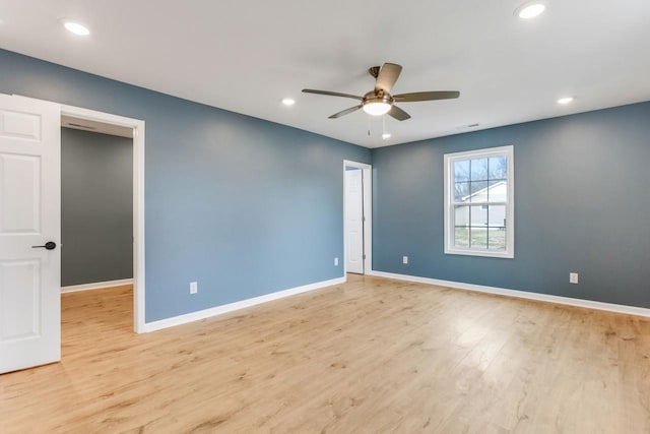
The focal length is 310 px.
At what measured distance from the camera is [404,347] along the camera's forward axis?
9.54ft

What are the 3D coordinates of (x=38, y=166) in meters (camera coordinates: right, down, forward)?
(-2.36, -0.42, 2.56)

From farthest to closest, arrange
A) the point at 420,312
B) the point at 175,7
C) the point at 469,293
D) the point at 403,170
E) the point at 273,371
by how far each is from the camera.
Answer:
the point at 403,170 → the point at 469,293 → the point at 420,312 → the point at 273,371 → the point at 175,7

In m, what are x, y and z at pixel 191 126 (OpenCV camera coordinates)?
(-1.58, -1.07, 3.68)

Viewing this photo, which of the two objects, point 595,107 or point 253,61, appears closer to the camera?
point 253,61

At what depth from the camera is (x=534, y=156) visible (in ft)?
14.8

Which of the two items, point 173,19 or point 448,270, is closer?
point 173,19

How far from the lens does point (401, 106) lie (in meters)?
3.86

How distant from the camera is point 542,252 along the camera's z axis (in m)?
4.46

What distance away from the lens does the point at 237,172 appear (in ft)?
13.5

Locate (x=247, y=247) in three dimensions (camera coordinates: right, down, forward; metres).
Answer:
(-1.06, 0.42, 4.24)

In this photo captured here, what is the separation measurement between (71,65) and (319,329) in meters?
3.46

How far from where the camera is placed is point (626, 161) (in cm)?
390

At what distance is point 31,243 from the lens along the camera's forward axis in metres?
2.53

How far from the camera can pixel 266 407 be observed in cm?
201

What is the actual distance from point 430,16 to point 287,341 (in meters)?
2.96

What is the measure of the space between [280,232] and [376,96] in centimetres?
263

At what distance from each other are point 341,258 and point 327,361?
123 inches

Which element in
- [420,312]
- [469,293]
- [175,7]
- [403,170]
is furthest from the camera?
[403,170]

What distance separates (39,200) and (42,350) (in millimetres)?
1227

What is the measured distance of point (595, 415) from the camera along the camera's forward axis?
192 centimetres

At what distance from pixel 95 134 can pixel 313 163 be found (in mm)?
3689

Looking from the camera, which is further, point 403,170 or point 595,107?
point 403,170
